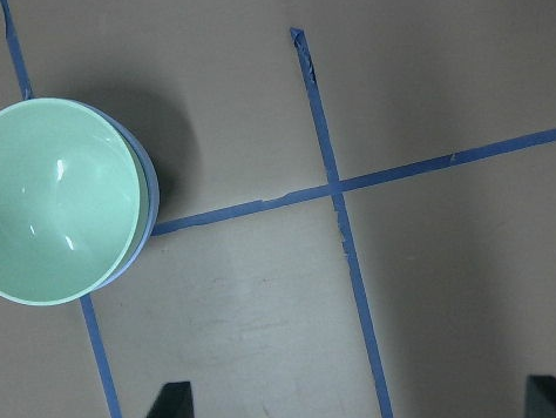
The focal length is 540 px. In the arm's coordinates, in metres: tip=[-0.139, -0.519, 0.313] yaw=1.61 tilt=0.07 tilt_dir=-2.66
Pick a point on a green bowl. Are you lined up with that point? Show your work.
Green bowl: pixel (49, 194)
Spot straight below the gripper: (341, 244)
Error right in the image ≈ -0.249 m
Error up in the image ≈ 0.049 m
Image right, in the arm's axes = (cos(yaw), sin(yaw)) = (cos(1.61), sin(1.61)) = (-0.039, 0.999)
Image up, in the arm's axes = (-sin(yaw), cos(yaw)) = (-0.999, -0.039)
Move = error right * image right + error up * image up = -0.249 * (-0.039, 0.999) + 0.049 * (-0.999, -0.039) = (-0.039, -0.251) m
New position = tip + move = (-0.139, -0.519) + (-0.039, -0.251) = (-0.178, -0.770) m
Distance to move = sqrt((-0.039)^2 + (-0.251)^2) = 0.254 m
Lined up (within 0.02 m)? 0.254 >= 0.02, so no
